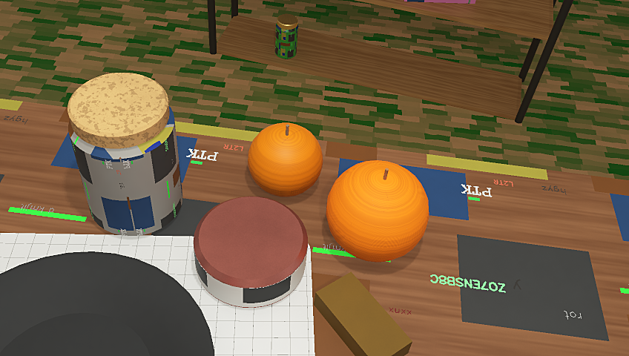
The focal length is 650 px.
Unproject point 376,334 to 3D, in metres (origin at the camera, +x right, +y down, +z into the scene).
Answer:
(0.043, 0.109, 0.453)

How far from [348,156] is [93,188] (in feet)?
0.75

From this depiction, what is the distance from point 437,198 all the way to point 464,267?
0.07 metres

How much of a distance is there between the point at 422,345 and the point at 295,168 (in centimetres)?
16.6

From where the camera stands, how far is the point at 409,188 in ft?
1.57

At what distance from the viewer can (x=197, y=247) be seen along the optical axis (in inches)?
18.52

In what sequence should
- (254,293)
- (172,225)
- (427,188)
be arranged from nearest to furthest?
(254,293) → (172,225) → (427,188)

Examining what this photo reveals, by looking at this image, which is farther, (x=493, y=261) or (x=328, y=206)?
(x=493, y=261)

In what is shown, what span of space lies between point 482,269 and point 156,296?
255 mm

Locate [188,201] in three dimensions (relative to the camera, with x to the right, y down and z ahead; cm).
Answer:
(-10.5, 2.0, 54.3)

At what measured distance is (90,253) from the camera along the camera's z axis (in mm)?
475

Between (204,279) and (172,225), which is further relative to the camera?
(172,225)

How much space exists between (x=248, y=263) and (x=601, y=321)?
0.27 meters

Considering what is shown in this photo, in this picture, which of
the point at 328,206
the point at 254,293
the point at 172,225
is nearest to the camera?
the point at 254,293

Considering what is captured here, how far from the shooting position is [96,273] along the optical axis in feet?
1.54

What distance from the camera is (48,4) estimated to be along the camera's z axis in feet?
6.18

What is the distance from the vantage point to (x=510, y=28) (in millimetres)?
1513

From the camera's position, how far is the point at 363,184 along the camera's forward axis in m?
0.47

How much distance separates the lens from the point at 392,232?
0.47m

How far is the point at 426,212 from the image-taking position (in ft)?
1.60

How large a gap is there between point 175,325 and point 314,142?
0.597 feet

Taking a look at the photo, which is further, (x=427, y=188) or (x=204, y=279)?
(x=427, y=188)

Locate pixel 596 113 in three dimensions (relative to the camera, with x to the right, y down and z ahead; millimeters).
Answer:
(759, -172, 1739)
